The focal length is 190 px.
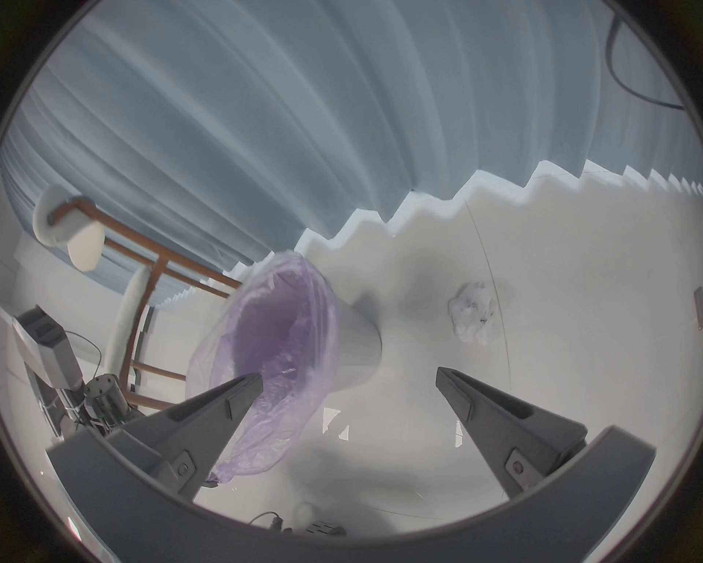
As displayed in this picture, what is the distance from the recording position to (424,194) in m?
0.49

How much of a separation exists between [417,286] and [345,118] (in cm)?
37.2

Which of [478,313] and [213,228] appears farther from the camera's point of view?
[213,228]

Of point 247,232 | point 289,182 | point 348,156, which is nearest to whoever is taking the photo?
point 348,156

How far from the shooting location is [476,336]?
0.29 metres

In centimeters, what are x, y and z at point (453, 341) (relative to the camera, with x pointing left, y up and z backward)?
(-20.0, -11.4, -32.9)

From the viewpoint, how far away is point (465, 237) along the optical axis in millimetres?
390

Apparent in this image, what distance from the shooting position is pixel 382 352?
0.40 meters

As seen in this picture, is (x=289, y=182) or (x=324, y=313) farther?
(x=289, y=182)

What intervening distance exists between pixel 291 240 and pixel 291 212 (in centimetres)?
9.7

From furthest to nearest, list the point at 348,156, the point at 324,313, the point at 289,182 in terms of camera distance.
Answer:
the point at 289,182 > the point at 348,156 > the point at 324,313

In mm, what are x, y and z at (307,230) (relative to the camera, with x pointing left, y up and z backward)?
(162, 194, -686)

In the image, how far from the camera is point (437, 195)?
45.2 centimetres

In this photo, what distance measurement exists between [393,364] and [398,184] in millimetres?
438

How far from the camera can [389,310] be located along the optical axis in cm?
43.3

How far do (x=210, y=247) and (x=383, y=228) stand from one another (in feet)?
2.41

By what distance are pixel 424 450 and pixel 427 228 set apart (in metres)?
0.49

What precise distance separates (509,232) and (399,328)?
33.1 cm

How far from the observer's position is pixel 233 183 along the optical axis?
0.45 m

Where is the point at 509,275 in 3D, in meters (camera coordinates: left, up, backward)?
(-0.320, 0.014, -0.309)

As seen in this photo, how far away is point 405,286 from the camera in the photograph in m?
0.43

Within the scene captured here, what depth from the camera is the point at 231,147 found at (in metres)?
0.32

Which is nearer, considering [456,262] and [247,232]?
[456,262]
